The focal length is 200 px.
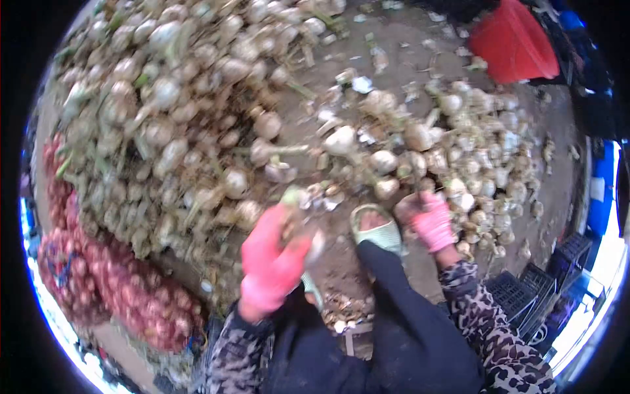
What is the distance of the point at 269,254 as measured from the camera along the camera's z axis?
202 mm

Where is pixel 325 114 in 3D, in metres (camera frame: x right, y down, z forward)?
(-0.001, -0.166, 0.399)

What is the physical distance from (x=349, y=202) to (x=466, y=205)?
0.274 m

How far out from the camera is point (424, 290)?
542 mm

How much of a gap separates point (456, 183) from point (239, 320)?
0.453 metres

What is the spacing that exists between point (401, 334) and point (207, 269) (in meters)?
0.514

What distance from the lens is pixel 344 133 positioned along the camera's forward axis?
0.376 m

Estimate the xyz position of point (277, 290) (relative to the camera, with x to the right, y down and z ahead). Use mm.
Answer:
(-54, 106, 200)

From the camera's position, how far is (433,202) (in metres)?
0.302

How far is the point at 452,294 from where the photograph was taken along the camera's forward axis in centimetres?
25.7

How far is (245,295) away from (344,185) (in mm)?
299

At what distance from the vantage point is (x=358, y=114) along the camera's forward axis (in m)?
0.400

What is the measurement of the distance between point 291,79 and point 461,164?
418 mm

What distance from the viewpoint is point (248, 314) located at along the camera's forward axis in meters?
0.197

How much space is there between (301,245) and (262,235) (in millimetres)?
46

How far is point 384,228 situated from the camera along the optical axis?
1.377 ft

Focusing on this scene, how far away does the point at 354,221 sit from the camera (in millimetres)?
436

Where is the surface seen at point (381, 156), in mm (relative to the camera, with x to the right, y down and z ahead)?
(108, -74, 380)
